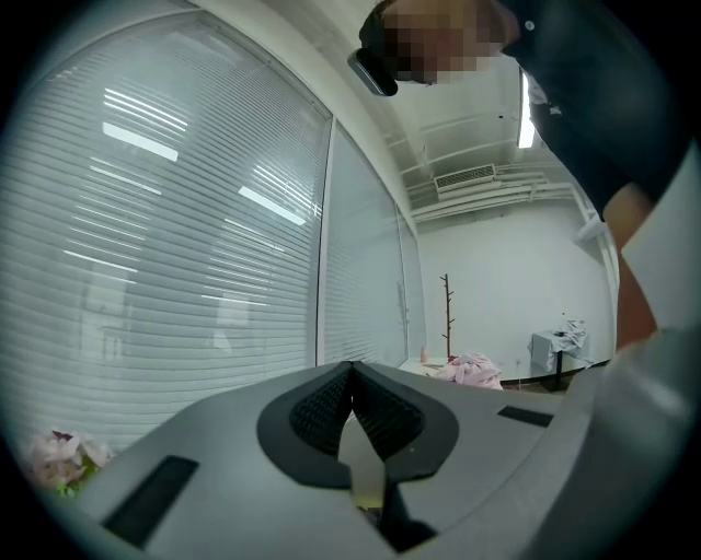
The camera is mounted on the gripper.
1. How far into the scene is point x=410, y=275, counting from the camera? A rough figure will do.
1.7 metres
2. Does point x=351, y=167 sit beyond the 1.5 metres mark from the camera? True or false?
False
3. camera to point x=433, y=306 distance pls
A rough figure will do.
2.3 metres
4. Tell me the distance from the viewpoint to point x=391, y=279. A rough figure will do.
1.2 metres
